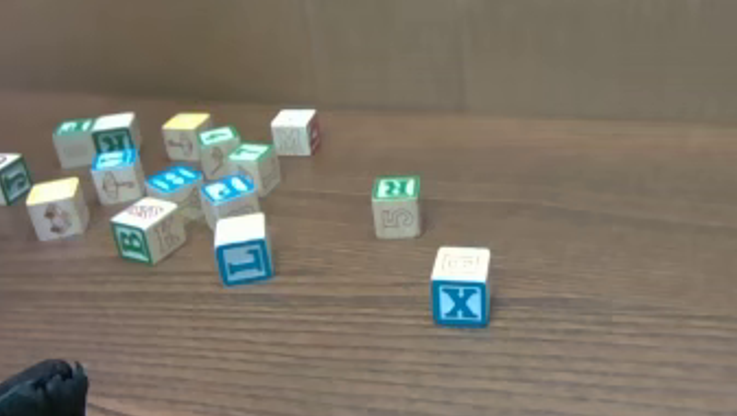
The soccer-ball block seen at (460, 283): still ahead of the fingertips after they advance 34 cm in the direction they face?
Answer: no
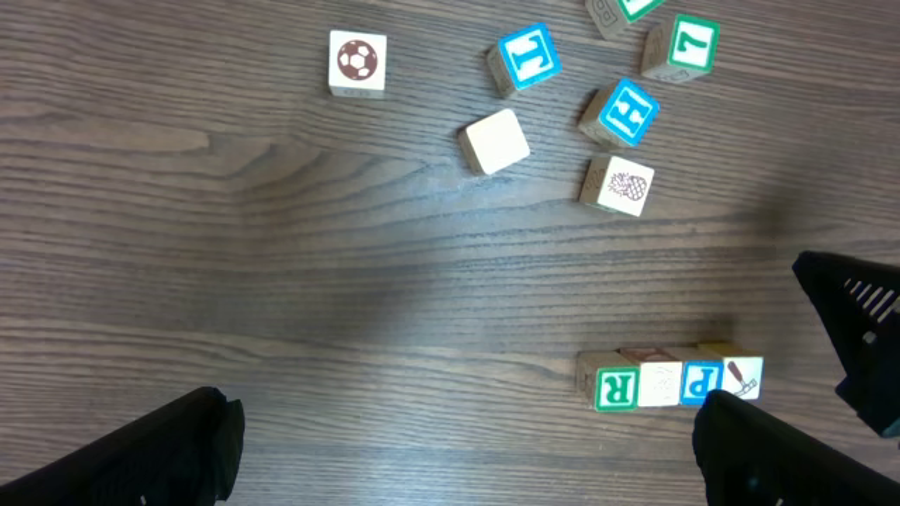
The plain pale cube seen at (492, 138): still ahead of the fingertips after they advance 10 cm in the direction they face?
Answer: yes
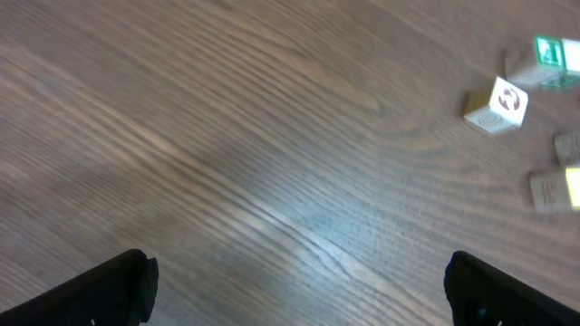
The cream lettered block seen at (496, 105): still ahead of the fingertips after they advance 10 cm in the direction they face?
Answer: yes
